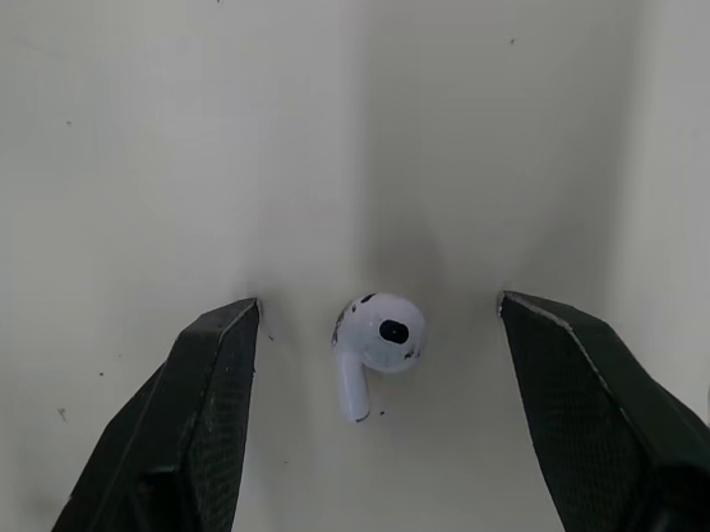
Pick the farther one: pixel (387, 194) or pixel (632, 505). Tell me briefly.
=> Pixel (387, 194) is further.
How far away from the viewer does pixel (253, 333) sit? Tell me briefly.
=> Approximately 9.4 centimeters.
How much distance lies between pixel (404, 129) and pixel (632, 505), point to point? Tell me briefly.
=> 6.8 centimeters
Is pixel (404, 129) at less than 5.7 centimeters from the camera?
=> No.
